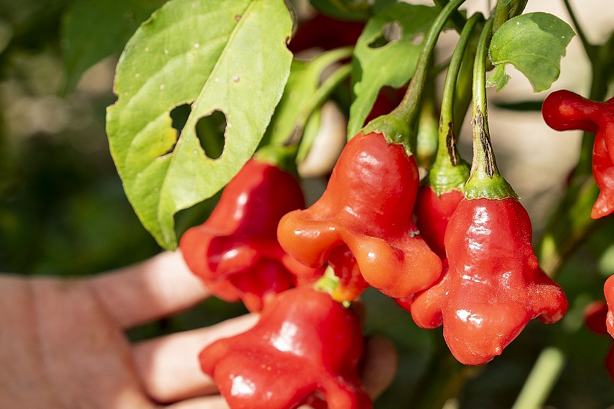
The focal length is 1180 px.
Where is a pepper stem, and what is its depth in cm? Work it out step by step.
Location: (481, 133)
Edge pixels: (482, 24), (485, 198)
Apparent size = √((485 - 482)² + (198 - 24)²) = 174 px
Real size ≈ 4.8 cm
Depth = focal length · real size / apparent size = 1180 · 4.8 / 174 = 32.6 cm
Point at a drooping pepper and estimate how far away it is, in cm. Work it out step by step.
Location: (488, 257)
Edge pixels: (485, 362), (488, 23)
Apparent size = √((488 - 485)² + (362 - 23)²) = 339 px
Real size ≈ 9.2 cm
Depth = focal length · real size / apparent size = 1180 · 9.2 / 339 = 32.0 cm
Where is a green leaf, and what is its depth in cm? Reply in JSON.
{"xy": [204, 80], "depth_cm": 34.9}
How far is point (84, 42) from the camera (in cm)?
40.8
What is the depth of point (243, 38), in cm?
35.1
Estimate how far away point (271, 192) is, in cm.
38.4
